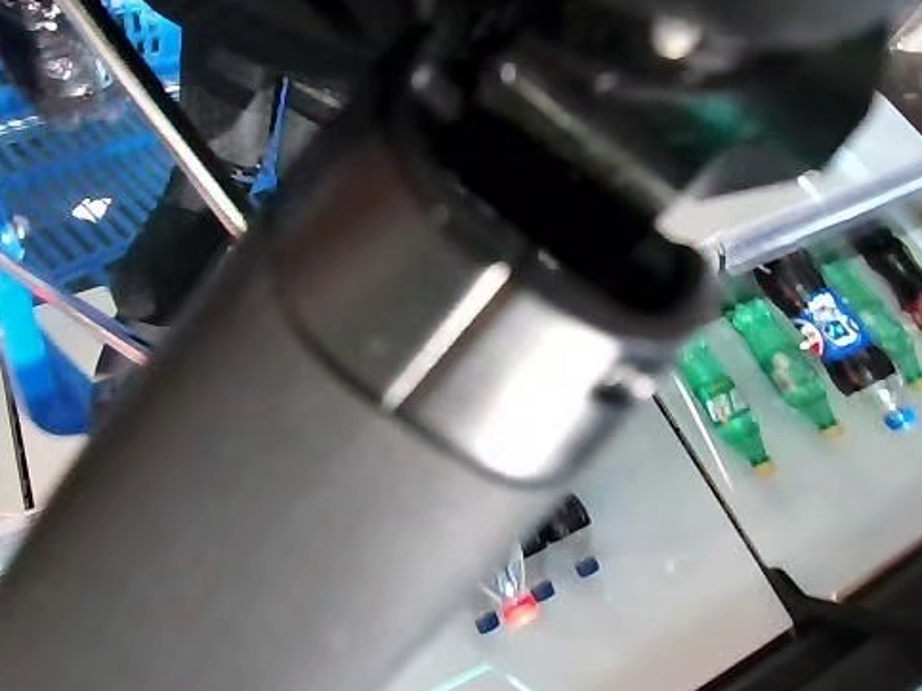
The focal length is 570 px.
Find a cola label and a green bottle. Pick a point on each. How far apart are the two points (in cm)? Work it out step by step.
Cola label: pixel (833, 333), depth ≈ 62.5 cm
Green bottle: pixel (709, 380), depth ≈ 81.1 cm
Gap across the image ≈ 8.9 cm
Depth gap = 81.1 − 62.5 = 18.6 cm
Distance = √(gap across the image² + depth gap²) = √(8.9² + 18.6²) = 20.6 cm
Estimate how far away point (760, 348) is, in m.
0.85
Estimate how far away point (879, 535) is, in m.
0.75
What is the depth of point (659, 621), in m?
0.70
